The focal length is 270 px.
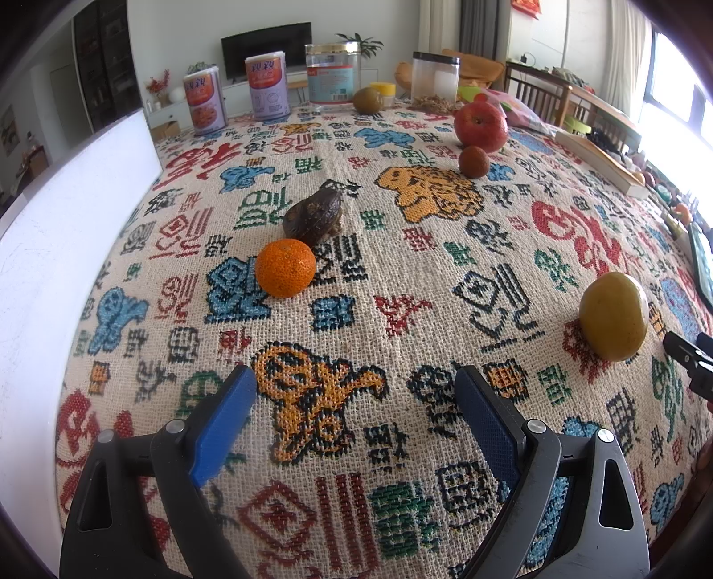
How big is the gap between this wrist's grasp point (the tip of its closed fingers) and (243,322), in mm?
61

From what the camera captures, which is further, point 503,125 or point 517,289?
point 503,125

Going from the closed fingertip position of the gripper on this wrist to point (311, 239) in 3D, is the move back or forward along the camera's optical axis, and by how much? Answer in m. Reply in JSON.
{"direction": "forward", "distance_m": 0.026}

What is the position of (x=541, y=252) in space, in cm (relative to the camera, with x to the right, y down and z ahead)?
(14.0, -3.2, 16.8)

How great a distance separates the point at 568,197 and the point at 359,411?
30.5 centimetres

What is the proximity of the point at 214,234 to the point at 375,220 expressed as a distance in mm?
121

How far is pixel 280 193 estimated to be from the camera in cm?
21.5

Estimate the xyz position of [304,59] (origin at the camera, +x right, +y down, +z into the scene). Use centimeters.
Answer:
(-47.5, -227.6, 191.0)

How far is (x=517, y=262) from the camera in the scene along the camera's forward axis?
0.526 ft

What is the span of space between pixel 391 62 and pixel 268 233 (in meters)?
2.932

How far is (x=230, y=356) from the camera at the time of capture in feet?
0.407

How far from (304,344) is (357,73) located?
443mm

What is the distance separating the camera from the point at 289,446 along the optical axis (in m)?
0.098

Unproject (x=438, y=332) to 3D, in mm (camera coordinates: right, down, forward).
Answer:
(42, 18, 131)

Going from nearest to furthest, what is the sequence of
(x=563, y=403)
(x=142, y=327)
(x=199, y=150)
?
1. (x=563, y=403)
2. (x=142, y=327)
3. (x=199, y=150)

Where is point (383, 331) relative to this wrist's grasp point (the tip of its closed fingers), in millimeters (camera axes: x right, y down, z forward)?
(15, -17, 0)

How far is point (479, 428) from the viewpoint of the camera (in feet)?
0.274

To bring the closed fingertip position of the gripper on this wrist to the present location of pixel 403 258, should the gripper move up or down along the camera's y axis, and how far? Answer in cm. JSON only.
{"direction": "up", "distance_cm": 5.7}

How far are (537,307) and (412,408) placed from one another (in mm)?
99

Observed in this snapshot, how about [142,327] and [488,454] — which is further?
[142,327]

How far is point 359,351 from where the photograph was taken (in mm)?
126

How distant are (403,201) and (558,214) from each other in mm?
160

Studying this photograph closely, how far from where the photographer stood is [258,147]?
291 mm

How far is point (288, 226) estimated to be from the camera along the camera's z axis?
0.524 ft

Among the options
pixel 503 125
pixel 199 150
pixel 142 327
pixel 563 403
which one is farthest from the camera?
pixel 199 150

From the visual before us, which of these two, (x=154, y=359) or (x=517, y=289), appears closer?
(x=154, y=359)

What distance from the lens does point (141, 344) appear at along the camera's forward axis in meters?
0.125
